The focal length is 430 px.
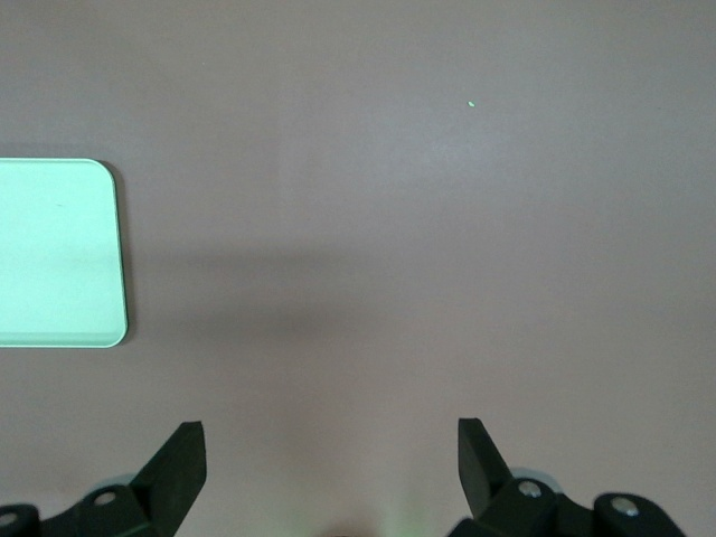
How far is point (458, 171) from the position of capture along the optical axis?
0.581m

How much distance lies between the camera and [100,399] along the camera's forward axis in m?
0.651

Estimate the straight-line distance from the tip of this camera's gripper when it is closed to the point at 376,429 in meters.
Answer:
0.523

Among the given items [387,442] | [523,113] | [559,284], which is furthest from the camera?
[387,442]

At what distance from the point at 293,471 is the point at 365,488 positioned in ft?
0.376

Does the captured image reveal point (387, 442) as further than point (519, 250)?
Yes

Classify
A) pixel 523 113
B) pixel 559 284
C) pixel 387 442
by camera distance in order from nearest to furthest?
1. pixel 523 113
2. pixel 559 284
3. pixel 387 442

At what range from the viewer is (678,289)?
60.6 centimetres

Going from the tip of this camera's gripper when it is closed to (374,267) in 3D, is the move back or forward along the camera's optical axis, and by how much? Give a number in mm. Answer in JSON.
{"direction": "forward", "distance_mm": 444}

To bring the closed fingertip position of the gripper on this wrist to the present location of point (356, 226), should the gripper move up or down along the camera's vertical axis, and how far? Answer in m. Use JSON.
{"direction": "up", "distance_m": 0.120}

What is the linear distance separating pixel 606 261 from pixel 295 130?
1.522 ft

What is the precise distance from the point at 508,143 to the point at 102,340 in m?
0.638

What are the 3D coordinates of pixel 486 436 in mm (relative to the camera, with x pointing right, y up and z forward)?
(39, -51, 133)

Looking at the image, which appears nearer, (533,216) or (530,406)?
(533,216)

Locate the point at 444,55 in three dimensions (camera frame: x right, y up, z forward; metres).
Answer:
(0.108, 0.277, 0.554)

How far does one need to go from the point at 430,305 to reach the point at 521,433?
0.247m

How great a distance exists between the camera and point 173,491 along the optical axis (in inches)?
4.87

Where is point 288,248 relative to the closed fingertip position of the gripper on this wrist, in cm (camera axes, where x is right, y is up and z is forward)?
(-9.0, 8.9, 44.0)

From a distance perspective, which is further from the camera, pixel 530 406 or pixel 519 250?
pixel 530 406

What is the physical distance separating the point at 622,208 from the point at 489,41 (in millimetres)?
286

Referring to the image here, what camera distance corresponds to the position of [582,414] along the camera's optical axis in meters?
0.644

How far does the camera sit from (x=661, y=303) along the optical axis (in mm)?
611

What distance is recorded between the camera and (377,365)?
0.634 m

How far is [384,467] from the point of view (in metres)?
0.665

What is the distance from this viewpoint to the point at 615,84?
1.827 ft

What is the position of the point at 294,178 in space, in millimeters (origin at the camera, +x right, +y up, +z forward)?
(-89, 124, 586)

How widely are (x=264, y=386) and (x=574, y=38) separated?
2.081ft
